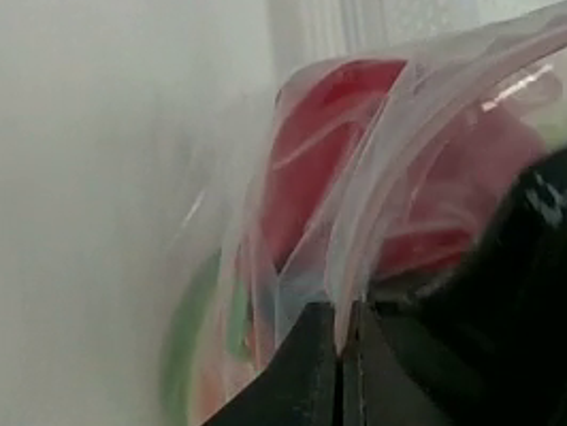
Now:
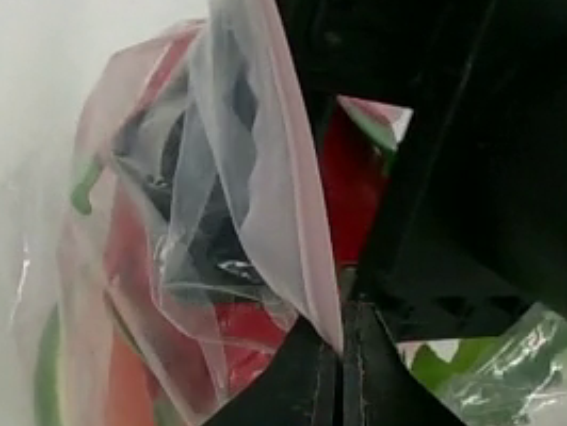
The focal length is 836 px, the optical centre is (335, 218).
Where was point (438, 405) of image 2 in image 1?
on the gripper
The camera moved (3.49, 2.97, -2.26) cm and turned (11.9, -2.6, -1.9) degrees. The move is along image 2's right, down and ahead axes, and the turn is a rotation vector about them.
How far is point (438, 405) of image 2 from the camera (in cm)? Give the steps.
Same point in image 1: it moves with the camera, so can't triangulate
Depth by eye ~ 9.7 cm
